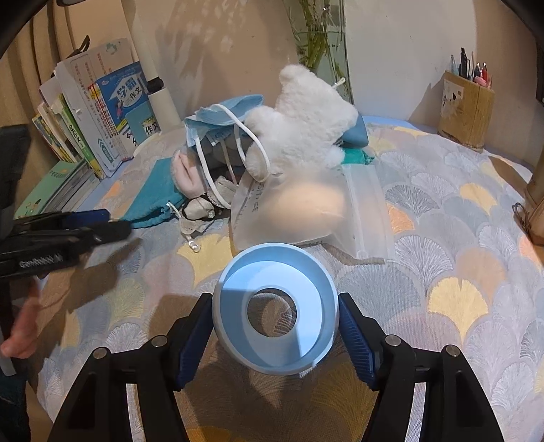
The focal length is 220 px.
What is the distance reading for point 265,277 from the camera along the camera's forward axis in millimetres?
119

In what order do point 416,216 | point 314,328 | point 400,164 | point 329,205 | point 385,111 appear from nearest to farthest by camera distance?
1. point 314,328
2. point 329,205
3. point 416,216
4. point 400,164
5. point 385,111

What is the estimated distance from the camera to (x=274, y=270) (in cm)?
12.2

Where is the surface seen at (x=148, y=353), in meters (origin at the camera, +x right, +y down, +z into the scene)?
(-0.046, 0.048, 0.061)

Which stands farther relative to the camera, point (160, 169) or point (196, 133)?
point (160, 169)

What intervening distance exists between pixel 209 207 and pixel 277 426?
0.552 feet

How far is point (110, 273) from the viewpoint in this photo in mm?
172

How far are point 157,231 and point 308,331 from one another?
169 mm

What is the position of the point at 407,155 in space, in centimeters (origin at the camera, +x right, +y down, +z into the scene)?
(16.4, -8.4, 22.4)

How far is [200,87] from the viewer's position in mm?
393

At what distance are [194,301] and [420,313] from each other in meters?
0.152

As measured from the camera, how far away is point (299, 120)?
138mm

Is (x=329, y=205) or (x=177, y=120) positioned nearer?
(x=329, y=205)

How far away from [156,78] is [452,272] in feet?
1.757

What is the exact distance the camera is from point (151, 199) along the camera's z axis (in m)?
0.224

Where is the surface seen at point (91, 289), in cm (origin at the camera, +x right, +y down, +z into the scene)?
(-18.6, 6.5, 16.0)

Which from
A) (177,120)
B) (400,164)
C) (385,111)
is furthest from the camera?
(177,120)

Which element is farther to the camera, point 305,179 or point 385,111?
point 385,111

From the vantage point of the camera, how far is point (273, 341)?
0.341 feet

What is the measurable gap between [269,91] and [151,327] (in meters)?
0.414

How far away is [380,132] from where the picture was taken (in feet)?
0.872

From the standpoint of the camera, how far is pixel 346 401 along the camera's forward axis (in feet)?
0.269
